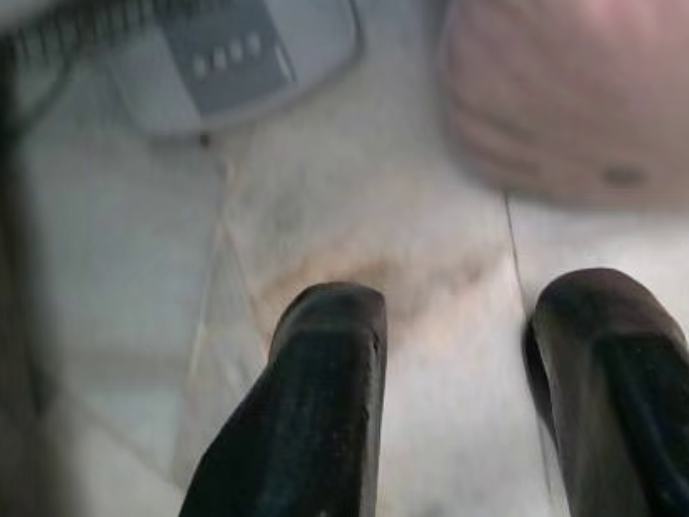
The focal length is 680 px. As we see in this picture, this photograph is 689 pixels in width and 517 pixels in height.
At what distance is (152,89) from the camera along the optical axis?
2.105 ft

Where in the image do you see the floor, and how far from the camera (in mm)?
[456,427], 628 mm

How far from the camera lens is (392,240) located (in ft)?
2.092

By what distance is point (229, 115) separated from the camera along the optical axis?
635 mm

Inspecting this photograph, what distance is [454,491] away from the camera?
631 millimetres

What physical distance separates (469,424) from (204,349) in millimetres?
269

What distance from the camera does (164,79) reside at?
25.02 inches

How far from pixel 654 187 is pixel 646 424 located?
457 mm

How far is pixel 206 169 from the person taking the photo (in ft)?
2.225

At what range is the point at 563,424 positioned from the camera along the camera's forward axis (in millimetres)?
90

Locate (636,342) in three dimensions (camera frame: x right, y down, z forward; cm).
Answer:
(3.2, 0.9, 7.0)

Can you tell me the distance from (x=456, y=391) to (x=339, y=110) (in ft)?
0.935

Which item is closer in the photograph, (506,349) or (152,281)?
(506,349)

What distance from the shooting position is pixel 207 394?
68.7cm

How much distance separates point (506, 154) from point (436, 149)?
14.5 cm

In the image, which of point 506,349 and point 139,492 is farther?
point 139,492

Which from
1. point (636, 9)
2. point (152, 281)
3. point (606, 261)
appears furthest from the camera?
point (152, 281)

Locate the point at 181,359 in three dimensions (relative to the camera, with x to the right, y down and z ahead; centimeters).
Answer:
(-16.0, 10.0, 69.3)
